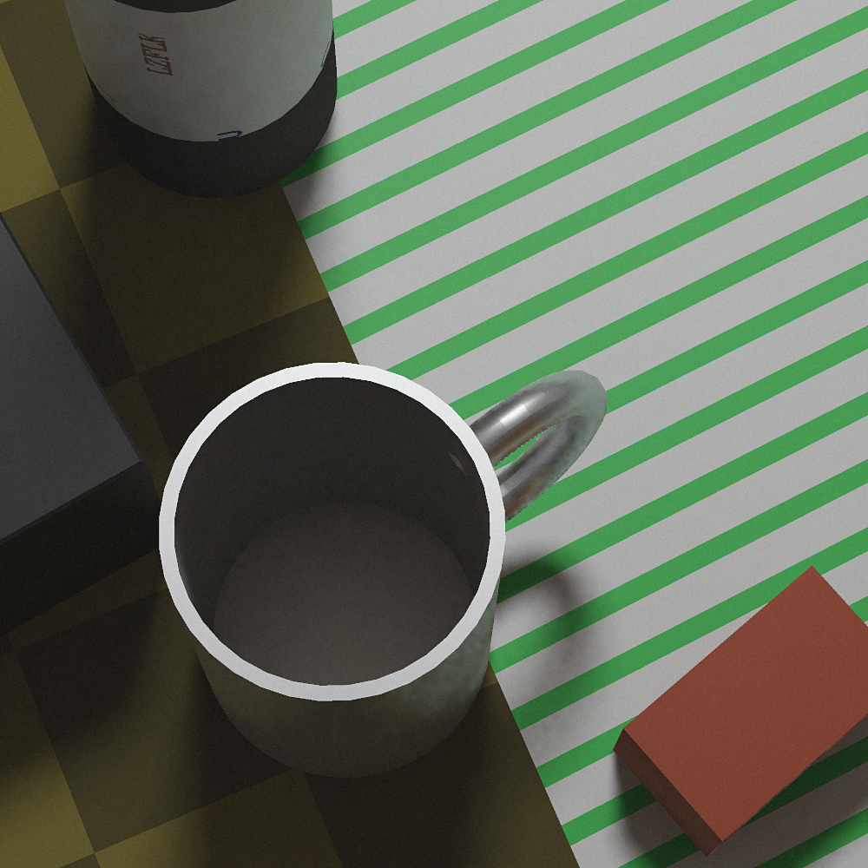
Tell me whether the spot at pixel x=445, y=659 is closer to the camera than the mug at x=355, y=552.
yes
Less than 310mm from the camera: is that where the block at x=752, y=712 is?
no
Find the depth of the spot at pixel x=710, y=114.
690mm
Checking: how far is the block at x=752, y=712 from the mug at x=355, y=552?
103mm
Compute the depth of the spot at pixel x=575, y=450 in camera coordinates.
619mm
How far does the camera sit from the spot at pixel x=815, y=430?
670mm
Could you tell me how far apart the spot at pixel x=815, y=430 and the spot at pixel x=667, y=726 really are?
94mm
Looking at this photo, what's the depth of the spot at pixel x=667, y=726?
617mm
